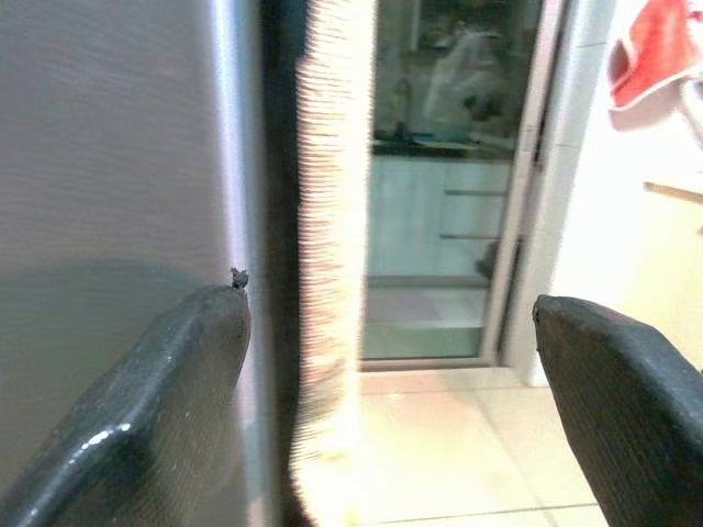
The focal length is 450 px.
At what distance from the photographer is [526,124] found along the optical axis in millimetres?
1140

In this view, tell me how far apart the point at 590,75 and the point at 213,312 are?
120.4 centimetres

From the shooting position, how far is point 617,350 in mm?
70

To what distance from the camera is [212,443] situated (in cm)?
7.8

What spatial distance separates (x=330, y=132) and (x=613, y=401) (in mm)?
87

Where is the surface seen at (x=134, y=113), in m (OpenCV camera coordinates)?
(-0.054, -0.038, 0.107)

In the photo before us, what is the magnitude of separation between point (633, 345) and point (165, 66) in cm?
11.5

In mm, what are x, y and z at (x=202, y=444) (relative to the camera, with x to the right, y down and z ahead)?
(-26, 29, 73)

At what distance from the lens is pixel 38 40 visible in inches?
3.89

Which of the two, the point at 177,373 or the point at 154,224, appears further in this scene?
the point at 154,224

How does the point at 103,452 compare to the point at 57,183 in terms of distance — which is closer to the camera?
the point at 103,452

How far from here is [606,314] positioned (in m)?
0.082

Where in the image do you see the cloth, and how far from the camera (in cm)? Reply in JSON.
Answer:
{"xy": [330, 219], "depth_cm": 12.0}

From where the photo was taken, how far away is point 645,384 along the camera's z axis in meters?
0.063

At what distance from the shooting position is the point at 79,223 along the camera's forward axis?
0.371 feet

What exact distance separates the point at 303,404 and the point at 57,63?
0.360ft

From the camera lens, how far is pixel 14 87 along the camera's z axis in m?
0.101

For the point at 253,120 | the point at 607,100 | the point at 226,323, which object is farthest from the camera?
the point at 607,100
